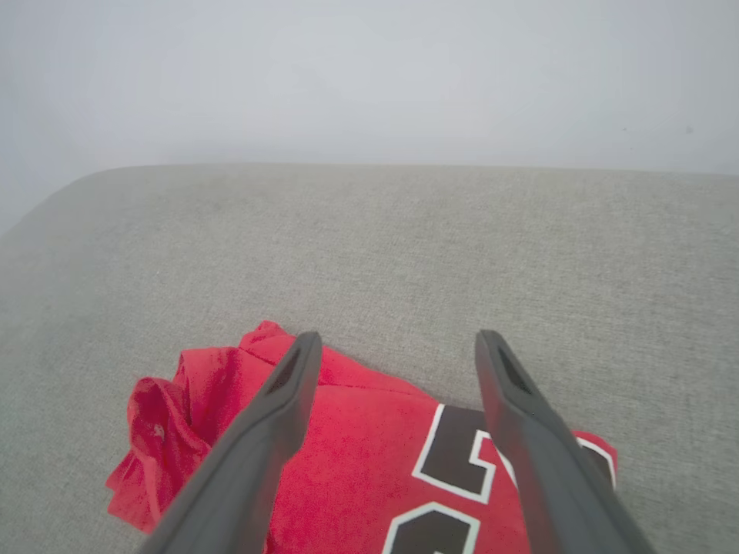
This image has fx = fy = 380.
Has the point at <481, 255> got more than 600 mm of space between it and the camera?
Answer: no
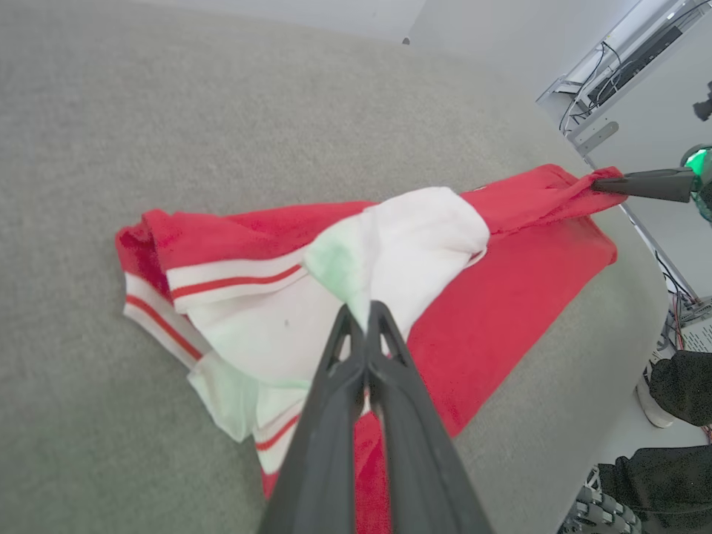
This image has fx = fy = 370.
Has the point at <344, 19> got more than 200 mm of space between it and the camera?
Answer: yes
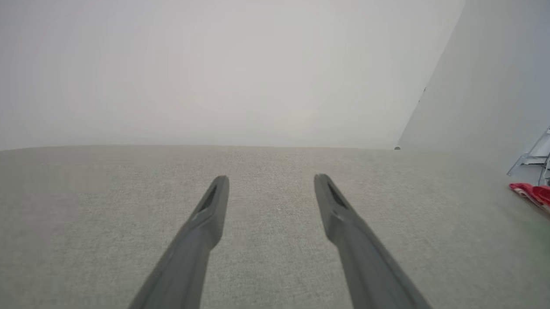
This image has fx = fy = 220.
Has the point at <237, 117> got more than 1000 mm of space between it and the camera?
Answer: no
